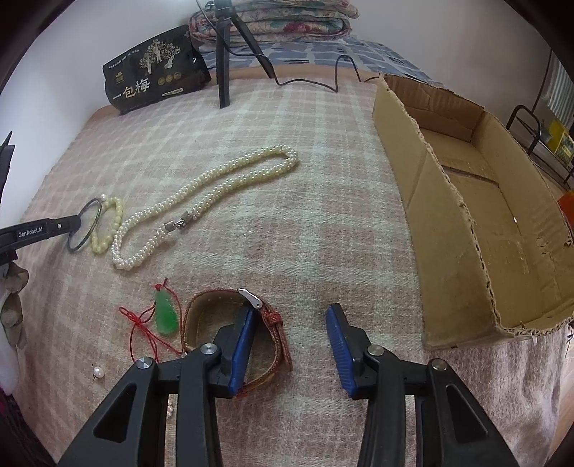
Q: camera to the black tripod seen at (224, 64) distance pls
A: 22.9cm
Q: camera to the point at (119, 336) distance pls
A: 11.5cm
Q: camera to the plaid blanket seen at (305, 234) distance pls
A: 14.7cm
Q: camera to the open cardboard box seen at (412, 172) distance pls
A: 12.7cm
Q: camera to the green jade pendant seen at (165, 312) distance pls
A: 12.3cm
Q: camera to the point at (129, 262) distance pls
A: 13.7cm
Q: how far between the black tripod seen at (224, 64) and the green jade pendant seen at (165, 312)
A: 32.9cm
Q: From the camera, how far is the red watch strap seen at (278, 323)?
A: 10.7cm
